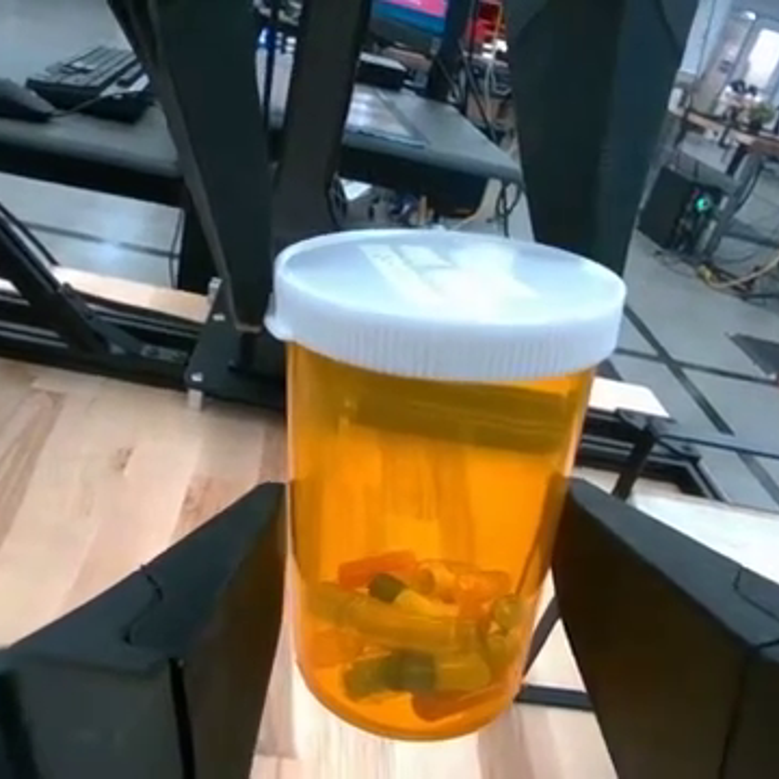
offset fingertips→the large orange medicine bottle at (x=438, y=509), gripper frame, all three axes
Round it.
0 cm to the right, then 1 cm up, then 2 cm back
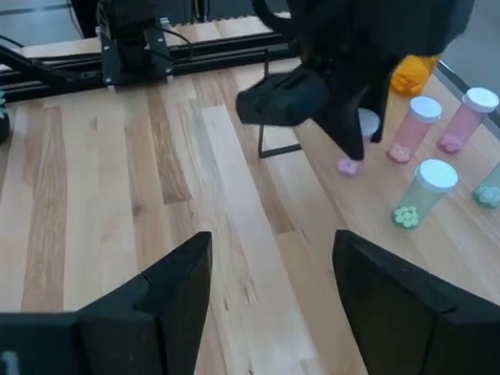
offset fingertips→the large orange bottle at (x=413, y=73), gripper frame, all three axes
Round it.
18 cm to the right, then 4 cm up, then 30 cm forward
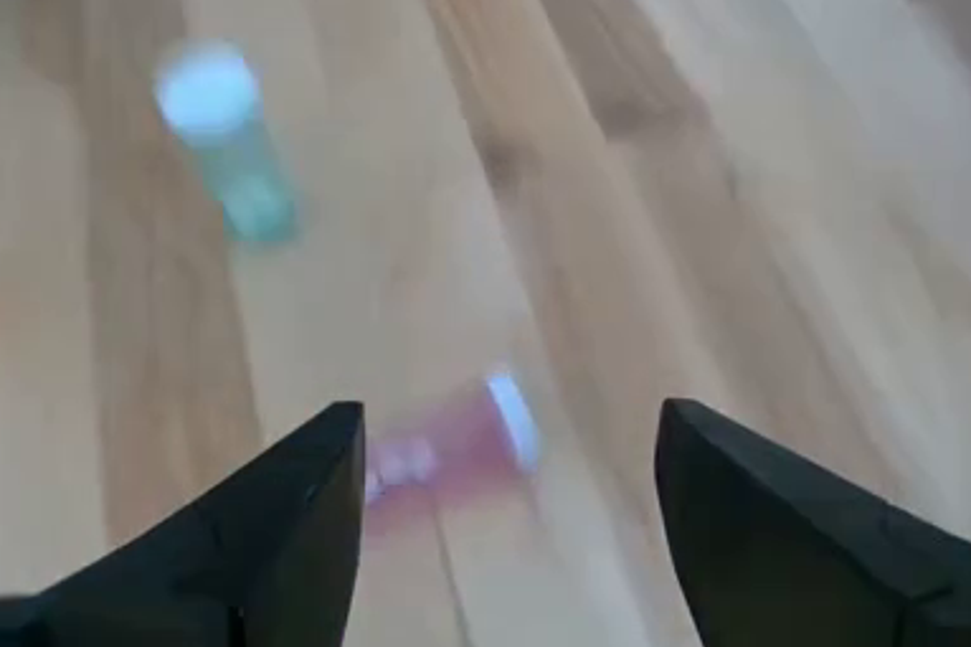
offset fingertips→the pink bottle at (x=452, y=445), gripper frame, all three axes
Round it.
1 cm to the left, then 7 cm down, then 11 cm forward
